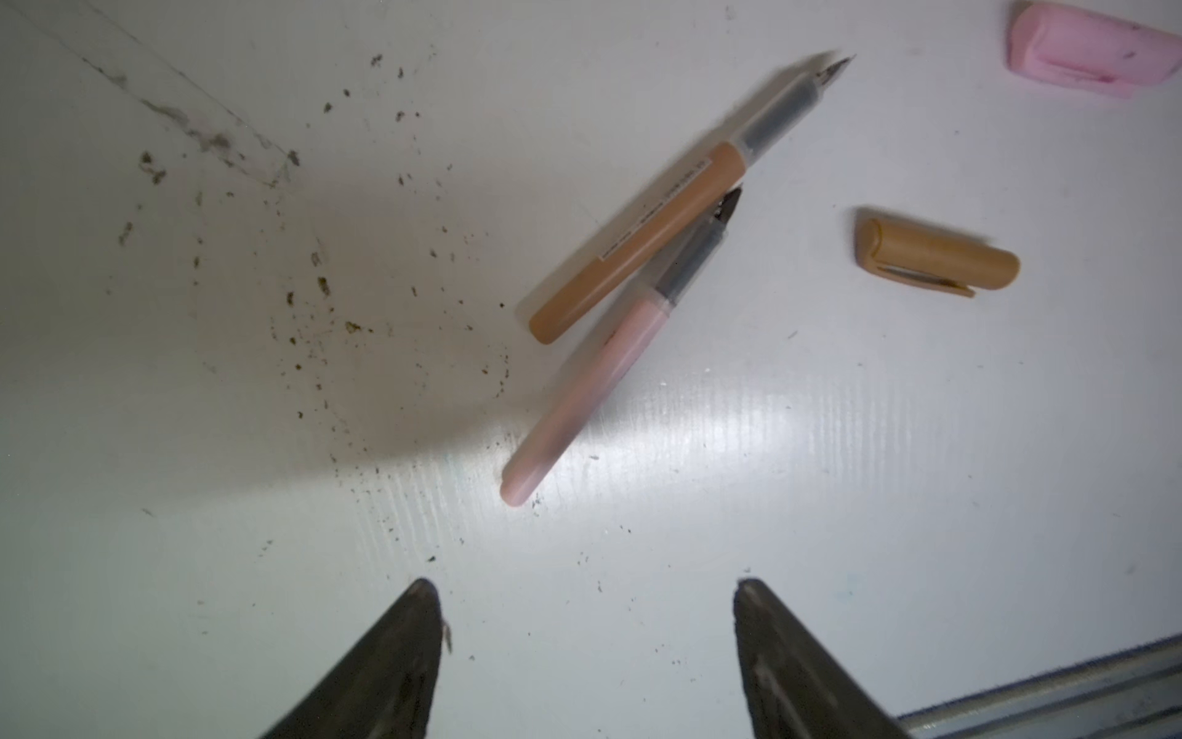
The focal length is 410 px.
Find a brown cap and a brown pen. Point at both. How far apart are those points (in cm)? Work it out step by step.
Brown cap: pixel (917, 255), depth ≈ 13.7 cm
Brown pen: pixel (699, 188), depth ≈ 12.7 cm
Gap across the image ≈ 7.7 cm
Depth gap = 13.7 − 12.7 = 1.0 cm
Total distance = √(gap across the image² + depth gap²) = √(7.7² + 1.0²) = 7.8 cm
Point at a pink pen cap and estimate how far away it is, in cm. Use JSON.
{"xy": [1073, 47], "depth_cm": 13.2}
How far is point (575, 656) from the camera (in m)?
0.165
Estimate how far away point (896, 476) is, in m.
0.166
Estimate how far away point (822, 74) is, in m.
0.127
